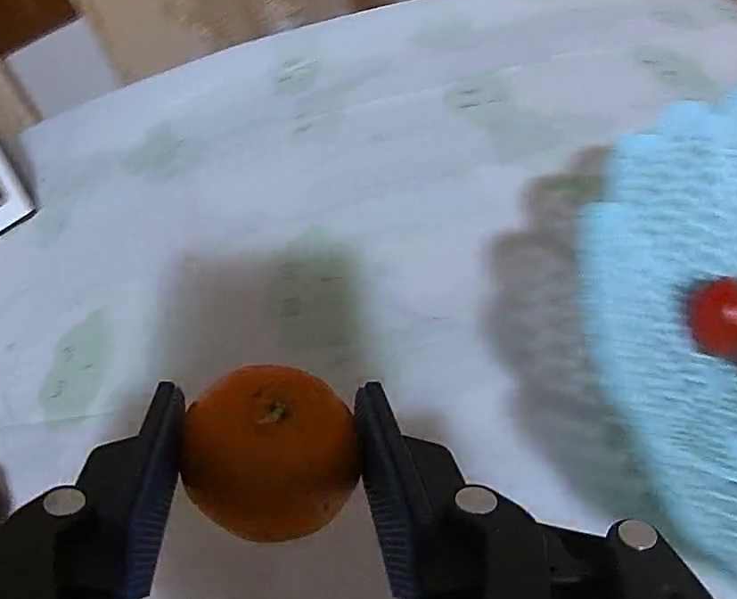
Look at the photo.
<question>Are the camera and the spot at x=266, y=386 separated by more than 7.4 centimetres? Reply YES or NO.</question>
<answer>YES</answer>
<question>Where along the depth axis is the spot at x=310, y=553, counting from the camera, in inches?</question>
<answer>6.6 inches</answer>
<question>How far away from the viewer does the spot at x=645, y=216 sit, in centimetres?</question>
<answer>18.0 centimetres</answer>
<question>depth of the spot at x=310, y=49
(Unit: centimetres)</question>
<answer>38.9 centimetres</answer>
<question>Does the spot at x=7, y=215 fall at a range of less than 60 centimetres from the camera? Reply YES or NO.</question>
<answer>YES</answer>
